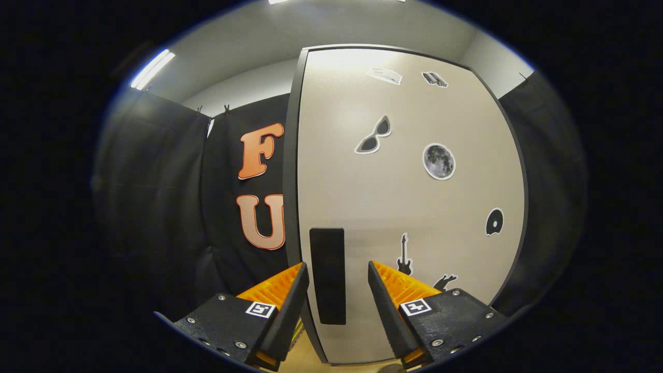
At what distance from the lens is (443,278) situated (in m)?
0.148

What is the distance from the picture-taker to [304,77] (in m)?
0.191

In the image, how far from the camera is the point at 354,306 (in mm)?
156

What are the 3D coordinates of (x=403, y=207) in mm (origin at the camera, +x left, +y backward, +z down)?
(-68, -162, 16)

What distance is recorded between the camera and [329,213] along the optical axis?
17.3cm

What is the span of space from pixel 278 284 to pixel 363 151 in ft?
0.524

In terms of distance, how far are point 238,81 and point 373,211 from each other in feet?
6.647

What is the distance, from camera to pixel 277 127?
0.762 metres

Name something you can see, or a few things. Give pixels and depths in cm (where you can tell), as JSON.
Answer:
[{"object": "shoe cabinet door", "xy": [414, 197], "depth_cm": 16.1}, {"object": "black upright handle", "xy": [327, 274]}]

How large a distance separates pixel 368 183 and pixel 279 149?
0.672 metres

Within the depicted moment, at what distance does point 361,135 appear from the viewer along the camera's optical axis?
0.173 metres

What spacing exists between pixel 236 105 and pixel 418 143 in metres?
1.317

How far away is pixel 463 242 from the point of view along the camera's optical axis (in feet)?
0.487

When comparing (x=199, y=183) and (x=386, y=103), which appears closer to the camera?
(x=386, y=103)

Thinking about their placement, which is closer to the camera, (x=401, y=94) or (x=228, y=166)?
(x=401, y=94)

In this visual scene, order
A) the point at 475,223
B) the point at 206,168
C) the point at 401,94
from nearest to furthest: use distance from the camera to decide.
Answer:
the point at 475,223 < the point at 401,94 < the point at 206,168

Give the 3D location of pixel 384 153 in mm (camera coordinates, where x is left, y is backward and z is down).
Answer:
(-50, -168, -48)

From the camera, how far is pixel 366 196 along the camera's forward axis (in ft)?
0.552
